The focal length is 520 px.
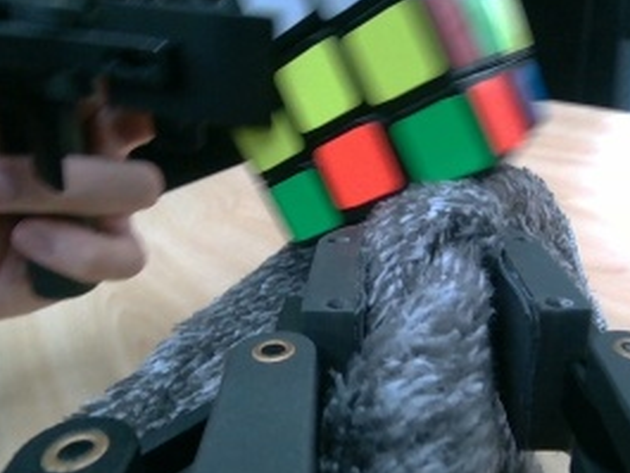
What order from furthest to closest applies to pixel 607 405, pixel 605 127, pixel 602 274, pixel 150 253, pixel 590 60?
pixel 590 60, pixel 605 127, pixel 150 253, pixel 602 274, pixel 607 405

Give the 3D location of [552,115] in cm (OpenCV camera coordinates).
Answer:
(24.4, -12.5, 50.3)

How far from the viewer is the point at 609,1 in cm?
116.7

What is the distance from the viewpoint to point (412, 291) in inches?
3.14

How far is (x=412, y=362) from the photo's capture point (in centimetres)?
7.4

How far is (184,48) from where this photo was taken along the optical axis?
0.353 ft

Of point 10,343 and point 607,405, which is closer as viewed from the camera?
point 607,405

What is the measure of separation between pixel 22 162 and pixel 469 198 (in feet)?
0.50

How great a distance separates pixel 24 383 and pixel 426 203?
290 millimetres

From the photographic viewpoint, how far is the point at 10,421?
0.903ft

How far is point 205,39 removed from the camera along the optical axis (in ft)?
0.35

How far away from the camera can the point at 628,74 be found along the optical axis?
51.91 inches

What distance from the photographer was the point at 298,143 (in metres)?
0.11

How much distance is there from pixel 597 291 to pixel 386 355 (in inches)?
9.17

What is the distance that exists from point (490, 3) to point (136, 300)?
30.2 centimetres

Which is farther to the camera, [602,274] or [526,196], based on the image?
[602,274]

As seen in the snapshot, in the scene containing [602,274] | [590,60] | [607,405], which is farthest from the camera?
[590,60]

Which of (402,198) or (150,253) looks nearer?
(402,198)

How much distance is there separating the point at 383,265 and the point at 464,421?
0.03 metres

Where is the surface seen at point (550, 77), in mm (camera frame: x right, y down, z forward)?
(621, -422, 1293)

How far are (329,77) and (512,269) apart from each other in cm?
5.2

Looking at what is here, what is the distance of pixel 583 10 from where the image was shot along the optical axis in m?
1.18

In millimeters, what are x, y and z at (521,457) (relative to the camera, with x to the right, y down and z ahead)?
(34, 36, 80)
